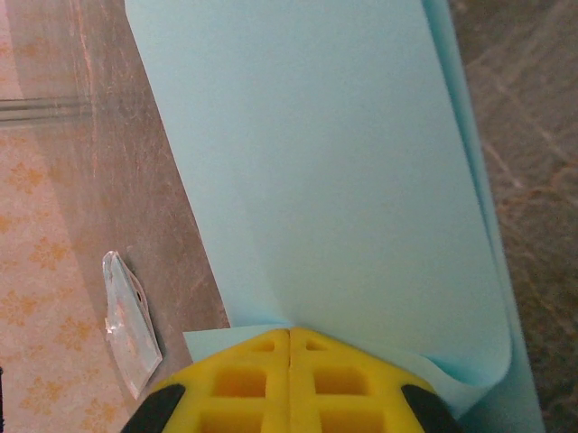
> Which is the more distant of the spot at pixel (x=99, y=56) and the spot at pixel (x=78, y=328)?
the spot at pixel (x=78, y=328)
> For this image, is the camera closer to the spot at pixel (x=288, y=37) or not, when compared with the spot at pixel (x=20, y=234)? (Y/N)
Y
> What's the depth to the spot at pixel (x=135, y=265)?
approx. 9.1 inches
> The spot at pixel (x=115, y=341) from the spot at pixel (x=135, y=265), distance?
approx. 6.5 inches
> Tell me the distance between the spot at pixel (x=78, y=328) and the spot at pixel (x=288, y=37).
approx. 25.8 inches
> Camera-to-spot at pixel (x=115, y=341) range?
approx. 13.7 inches
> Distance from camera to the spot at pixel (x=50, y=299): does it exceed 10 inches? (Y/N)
Y
